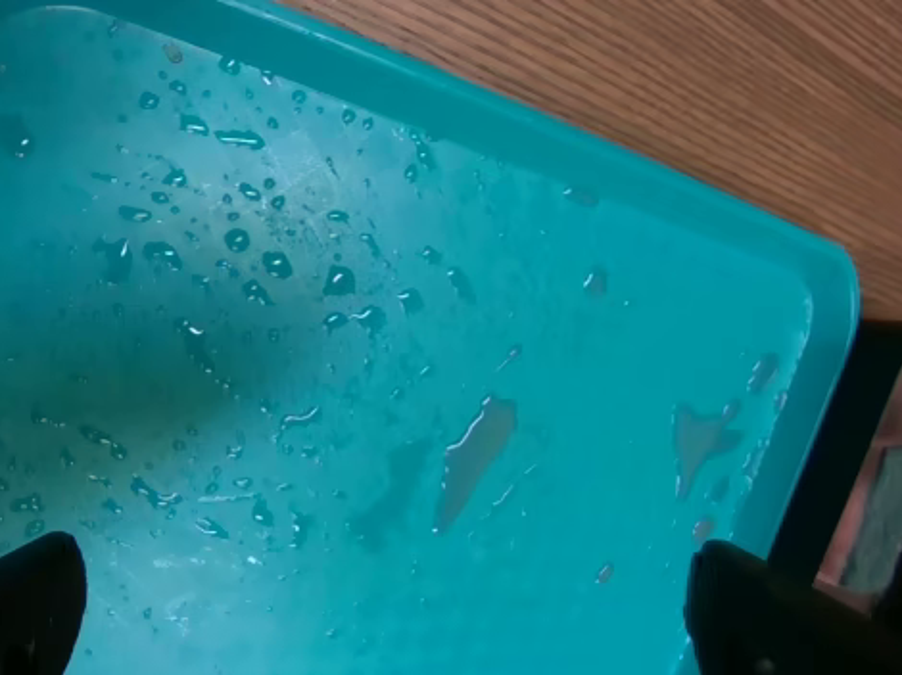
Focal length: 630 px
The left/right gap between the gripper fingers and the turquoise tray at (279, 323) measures 3 cm left.
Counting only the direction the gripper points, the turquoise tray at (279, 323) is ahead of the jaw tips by 12 cm.
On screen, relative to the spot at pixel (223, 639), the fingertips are higher.
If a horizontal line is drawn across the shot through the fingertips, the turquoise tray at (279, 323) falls above it.
